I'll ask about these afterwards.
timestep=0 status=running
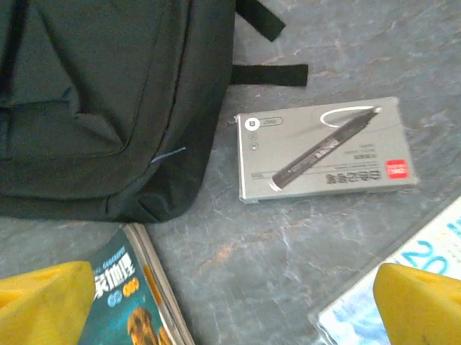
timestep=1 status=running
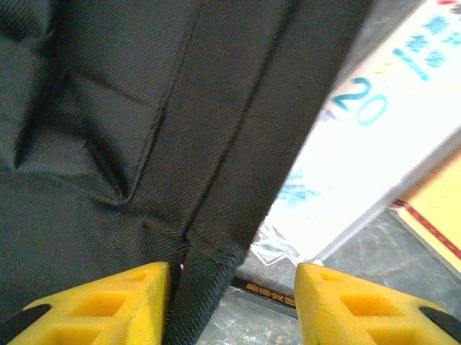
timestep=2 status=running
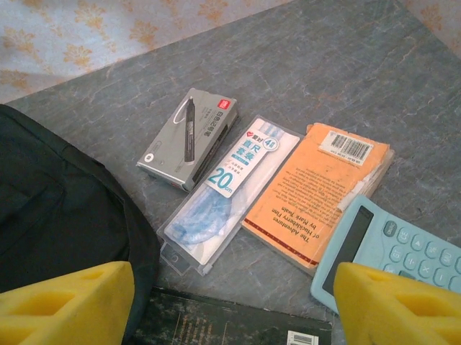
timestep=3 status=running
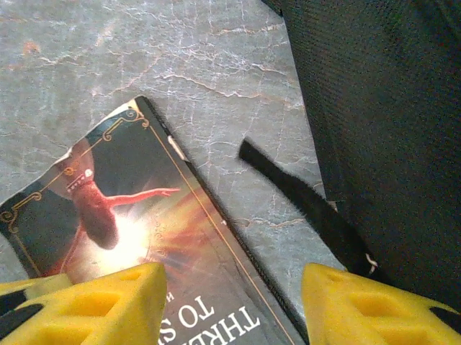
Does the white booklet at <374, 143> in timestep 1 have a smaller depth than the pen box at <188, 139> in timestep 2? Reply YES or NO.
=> YES
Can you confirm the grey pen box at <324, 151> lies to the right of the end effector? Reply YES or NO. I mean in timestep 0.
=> YES
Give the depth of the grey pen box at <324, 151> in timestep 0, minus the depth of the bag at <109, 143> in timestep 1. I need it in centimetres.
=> 9.1
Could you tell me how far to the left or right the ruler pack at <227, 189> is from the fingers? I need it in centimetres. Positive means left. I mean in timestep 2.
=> +0.9
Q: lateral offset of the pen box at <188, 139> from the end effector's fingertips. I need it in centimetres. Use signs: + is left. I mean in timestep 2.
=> +6.2
